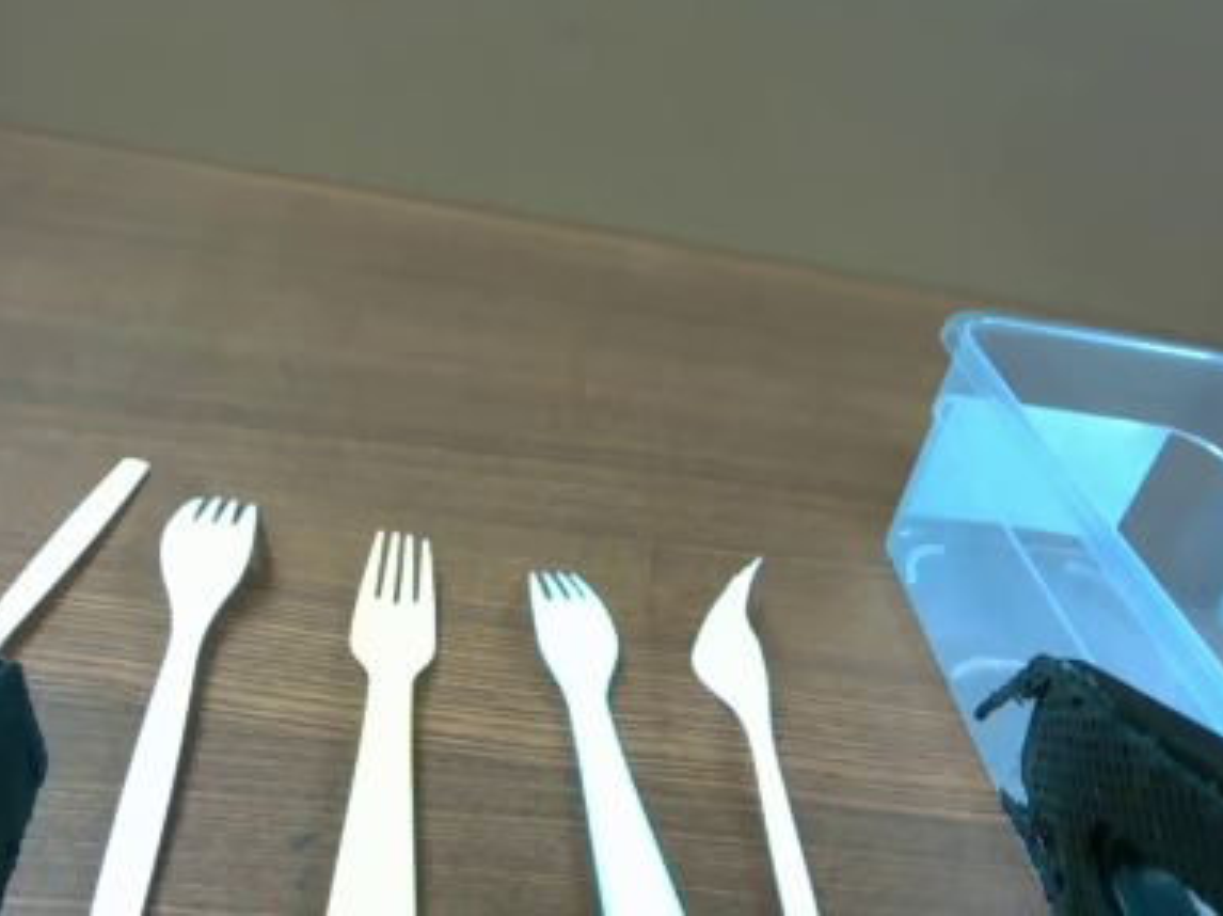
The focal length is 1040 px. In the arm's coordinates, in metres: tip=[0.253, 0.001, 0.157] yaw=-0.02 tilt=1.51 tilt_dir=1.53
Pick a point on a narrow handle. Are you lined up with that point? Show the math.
Narrow handle: at (376, 863)
Spot straight below the gripper: below the picture
Offset right in the picture ~ -0.006 m
Offset up in the picture ~ 0.094 m
Picture right, in the arm's axes = (cos(yaw), sin(yaw)) = (cos(-0.02), sin(-0.02)) = (1.000, -0.020)
Picture up, in the arm's axes = (-sin(yaw), cos(yaw)) = (0.020, 1.000)
Move = offset right * picture right + offset up * picture up = -0.006 * (1.000, -0.020) + 0.094 * (0.020, 1.000) = (-0.004, 0.094) m
Target = tip + move = (0.253, 0.001) + (-0.004, 0.094) = (0.249, 0.095) m
Length of the move = sqrt((-0.004)**2 + 0.094**2) = 0.094 m
Lined up (within 0.02 m)? 0.094 >= 0.02, so no
